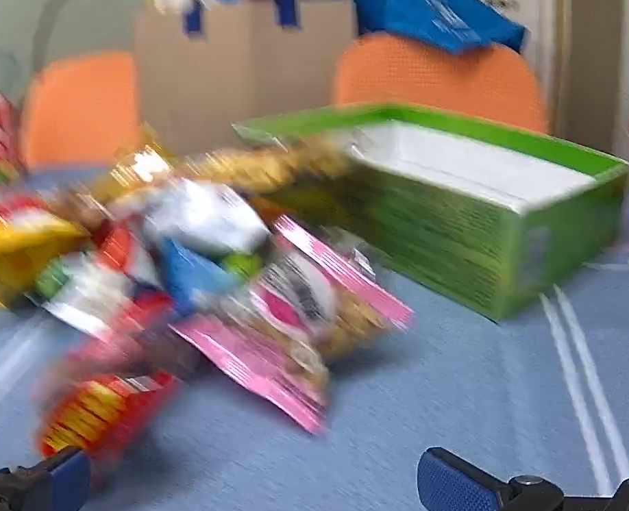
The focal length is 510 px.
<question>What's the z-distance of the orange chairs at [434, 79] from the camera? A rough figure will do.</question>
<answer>~75cm</answer>
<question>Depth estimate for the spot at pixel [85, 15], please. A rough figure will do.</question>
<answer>~114cm</answer>
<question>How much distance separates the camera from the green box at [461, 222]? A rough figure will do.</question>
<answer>~27cm</answer>
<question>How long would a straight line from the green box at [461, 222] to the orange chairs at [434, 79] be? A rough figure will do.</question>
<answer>~56cm</answer>
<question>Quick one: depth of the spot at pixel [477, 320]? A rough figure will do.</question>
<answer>~27cm</answer>
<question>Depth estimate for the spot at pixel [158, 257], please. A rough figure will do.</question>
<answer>~24cm</answer>
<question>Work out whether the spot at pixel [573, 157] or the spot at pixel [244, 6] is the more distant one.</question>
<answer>the spot at pixel [244, 6]</answer>
